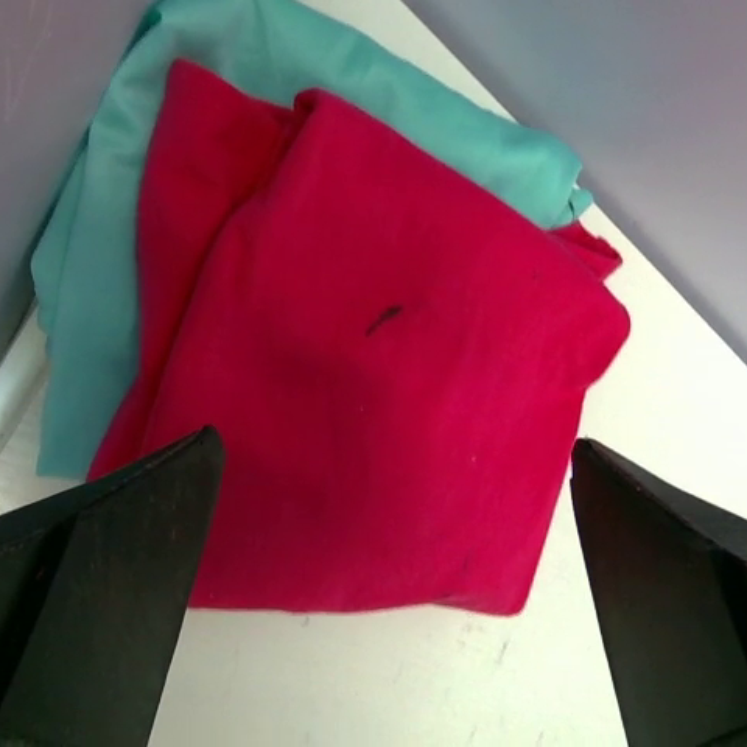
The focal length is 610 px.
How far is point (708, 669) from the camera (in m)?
0.078
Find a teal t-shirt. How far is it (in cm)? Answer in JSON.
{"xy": [274, 47], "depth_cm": 21.9}
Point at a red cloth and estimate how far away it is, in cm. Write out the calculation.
Pixel: (388, 346)
Opposite edges: (310, 609), (409, 144)
Size in the image = sqrt((409 - 310)^2 + (609 - 144)^2) = 475 px
Actual size ≈ 18.7 cm
Depth = focal length * actual size / size in the image = 610 * 18.7 / 475 = 24.0 cm
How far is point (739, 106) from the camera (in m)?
0.250
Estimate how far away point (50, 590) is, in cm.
8.1
